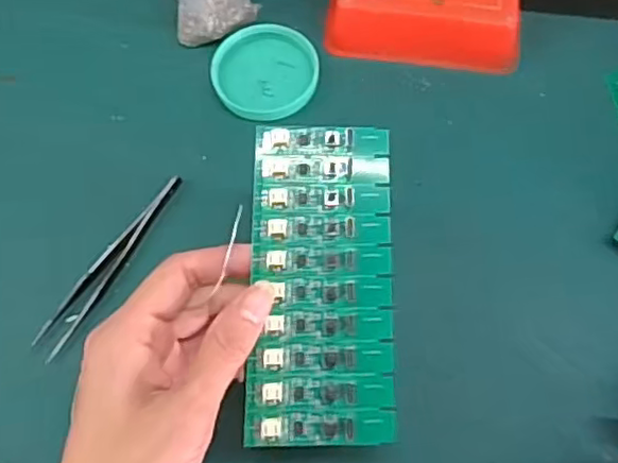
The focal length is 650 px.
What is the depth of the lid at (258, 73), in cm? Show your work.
Opposite edges: (209, 73), (320, 73)
Actual span ≈ 7.2 cm
Span in pixels = 320 - 209 = 111 px
Distance = focal length × actual span / span in pixels = 650 × 7.2 / 111 = 42.2 cm
